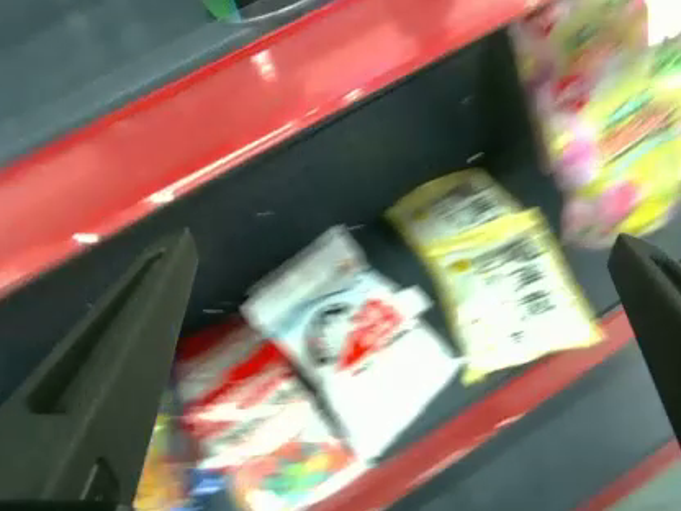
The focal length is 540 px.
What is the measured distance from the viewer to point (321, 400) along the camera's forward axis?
1.843 feet

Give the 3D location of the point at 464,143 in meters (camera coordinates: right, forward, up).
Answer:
(0.165, 0.721, 0.149)

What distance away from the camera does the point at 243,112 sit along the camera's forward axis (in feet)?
0.760

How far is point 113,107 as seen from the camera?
0.221 metres

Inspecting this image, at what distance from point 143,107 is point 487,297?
441mm

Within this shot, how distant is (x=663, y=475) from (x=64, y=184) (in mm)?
1027

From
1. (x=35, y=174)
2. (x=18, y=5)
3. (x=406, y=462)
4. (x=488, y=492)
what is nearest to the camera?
(x=35, y=174)

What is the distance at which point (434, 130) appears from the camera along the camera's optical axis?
27.17 inches

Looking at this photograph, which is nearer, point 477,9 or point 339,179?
point 477,9

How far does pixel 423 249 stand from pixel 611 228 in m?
0.213

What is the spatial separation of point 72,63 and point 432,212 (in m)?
0.494

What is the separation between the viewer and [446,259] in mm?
632

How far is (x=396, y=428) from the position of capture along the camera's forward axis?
1.733ft

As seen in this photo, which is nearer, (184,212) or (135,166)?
(135,166)

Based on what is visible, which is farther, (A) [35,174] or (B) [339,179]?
(B) [339,179]

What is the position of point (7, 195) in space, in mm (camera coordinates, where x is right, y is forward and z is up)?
(-130, 217, 23)

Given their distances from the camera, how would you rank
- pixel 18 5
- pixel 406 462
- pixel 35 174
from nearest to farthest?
pixel 35 174 → pixel 18 5 → pixel 406 462

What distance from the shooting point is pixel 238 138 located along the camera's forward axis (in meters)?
0.233

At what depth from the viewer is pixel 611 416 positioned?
0.856 metres

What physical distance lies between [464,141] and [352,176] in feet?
0.537

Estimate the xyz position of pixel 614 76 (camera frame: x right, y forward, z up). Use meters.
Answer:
(0.266, 0.518, 0.173)

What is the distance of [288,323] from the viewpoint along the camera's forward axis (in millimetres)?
599

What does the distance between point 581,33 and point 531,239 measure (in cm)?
24.7
